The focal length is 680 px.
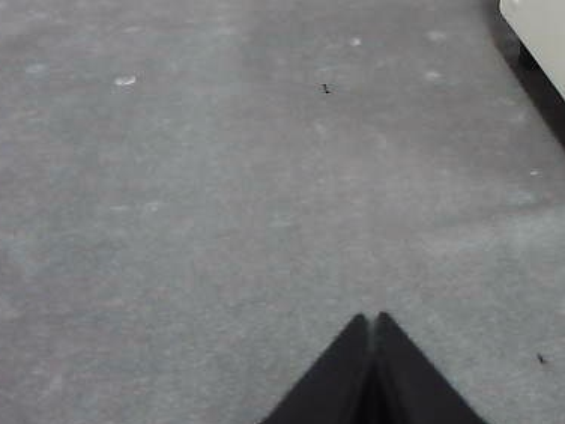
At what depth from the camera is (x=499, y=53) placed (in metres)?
0.495

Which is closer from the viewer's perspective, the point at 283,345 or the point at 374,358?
the point at 374,358

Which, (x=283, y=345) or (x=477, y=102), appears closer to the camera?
(x=283, y=345)

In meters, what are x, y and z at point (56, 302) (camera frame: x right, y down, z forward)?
(-0.098, 0.039, 0.322)

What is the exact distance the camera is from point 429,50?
1.672ft

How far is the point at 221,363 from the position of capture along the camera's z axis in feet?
0.925

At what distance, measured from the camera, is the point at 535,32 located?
405mm

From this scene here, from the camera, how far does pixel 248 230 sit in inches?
13.72

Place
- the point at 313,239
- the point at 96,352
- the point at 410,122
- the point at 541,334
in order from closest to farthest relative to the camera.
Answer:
the point at 541,334 < the point at 96,352 < the point at 313,239 < the point at 410,122

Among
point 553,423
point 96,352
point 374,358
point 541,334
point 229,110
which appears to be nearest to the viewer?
point 374,358

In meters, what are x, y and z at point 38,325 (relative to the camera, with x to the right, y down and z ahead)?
(-0.102, 0.048, 0.311)

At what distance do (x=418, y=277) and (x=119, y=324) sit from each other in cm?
13.1

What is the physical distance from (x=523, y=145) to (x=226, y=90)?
8.20 inches

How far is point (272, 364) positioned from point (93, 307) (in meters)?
0.089

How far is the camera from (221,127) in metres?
0.438

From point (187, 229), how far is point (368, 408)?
0.832ft

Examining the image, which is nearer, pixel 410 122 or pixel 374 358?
pixel 374 358

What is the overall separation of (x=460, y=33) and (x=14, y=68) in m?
0.343

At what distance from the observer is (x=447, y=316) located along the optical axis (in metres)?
0.287

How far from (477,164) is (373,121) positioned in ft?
0.262

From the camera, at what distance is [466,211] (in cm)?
34.4

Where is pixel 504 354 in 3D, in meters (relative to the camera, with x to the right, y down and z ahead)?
(0.088, 0.057, 0.268)

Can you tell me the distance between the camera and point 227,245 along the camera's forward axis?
1.119 feet
